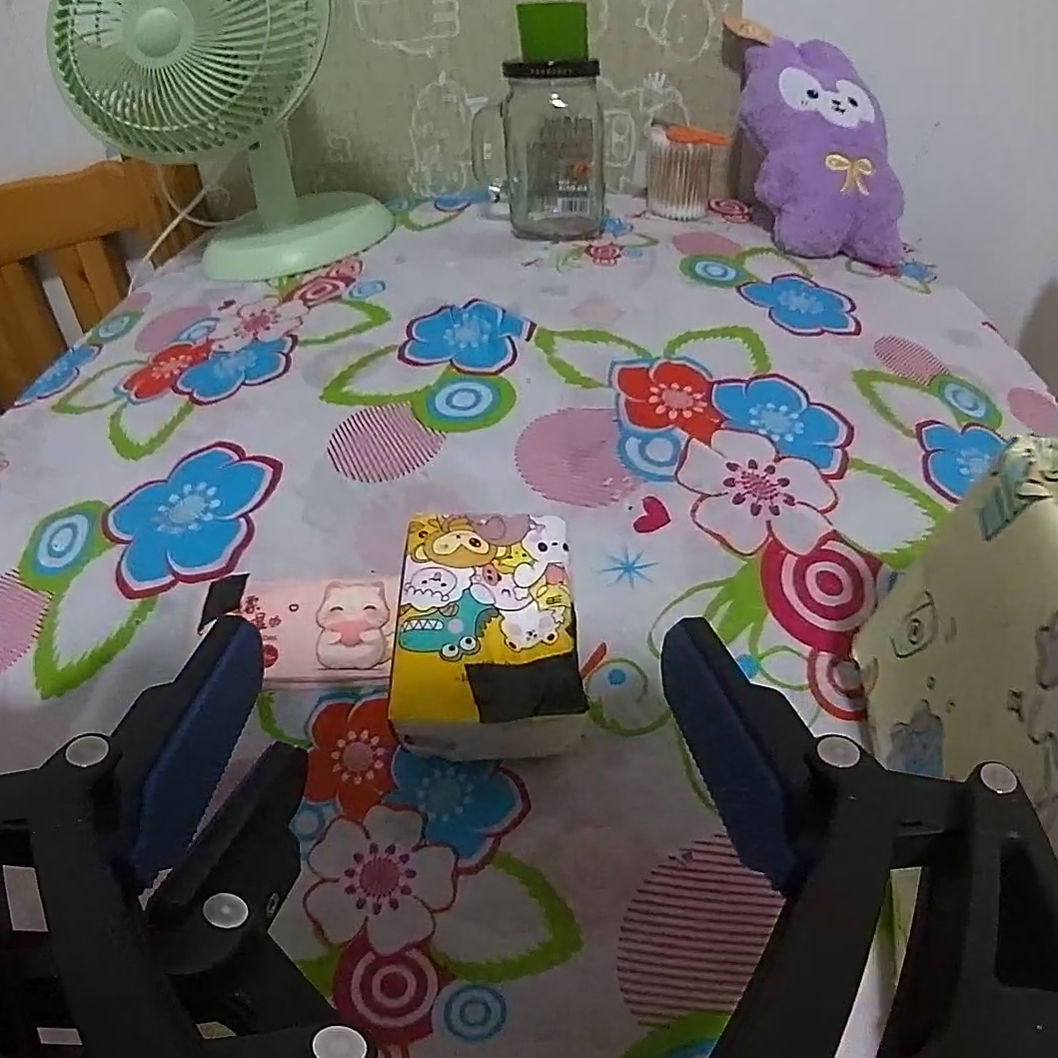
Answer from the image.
If you cut out the green desk fan and the yellow cartoon tissue pack at column 488, row 628 and pasted them in a row keeping their left-to-right order, which would be leftmost, the yellow cartoon tissue pack at column 488, row 628 or the green desk fan?
A: the yellow cartoon tissue pack
B: the green desk fan
Answer:
B: the green desk fan
Scanning this image right to left, as in Arabic, would you reach the purple plush toy before or after the centre?
A: before
B: after
Answer:
A: before
If this photo were flipped top to bottom, would the yellow cartoon tissue pack at column 488, row 628 appear to the left or right of the purple plush toy?
A: left
B: right
Answer:
A: left
If the two were slid sideways, each keeping its distance from the camera, until they overlapped in the picture, which of the green desk fan or the yellow cartoon tissue pack at column 488, row 628 would be on top?
A: the yellow cartoon tissue pack
B: the green desk fan
Answer:
A: the yellow cartoon tissue pack
If the screen darkens row by row starting at the top, which of the yellow cartoon tissue pack at column 488, row 628 or the purple plush toy goes dark first?
A: the yellow cartoon tissue pack
B: the purple plush toy
Answer:
B: the purple plush toy
